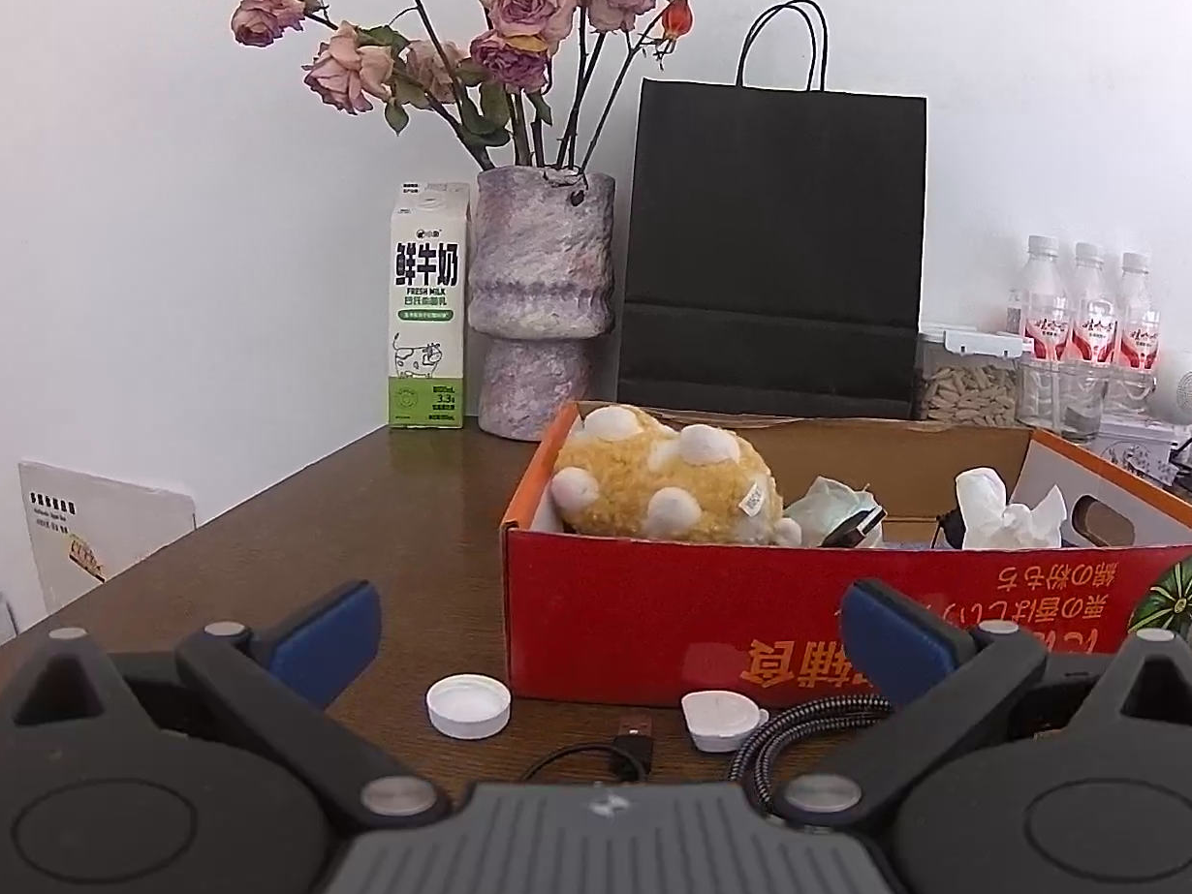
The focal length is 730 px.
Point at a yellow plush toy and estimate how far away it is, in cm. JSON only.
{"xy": [626, 477], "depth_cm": 29.6}
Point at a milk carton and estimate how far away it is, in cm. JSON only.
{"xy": [426, 315], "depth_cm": 64.9}
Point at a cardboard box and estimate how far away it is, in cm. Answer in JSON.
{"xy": [605, 621], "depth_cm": 24.6}
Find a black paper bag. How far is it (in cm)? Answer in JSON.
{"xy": [776, 210], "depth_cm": 58.0}
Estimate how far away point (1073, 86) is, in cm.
60.4
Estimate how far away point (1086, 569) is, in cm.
23.2
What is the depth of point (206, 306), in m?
0.785
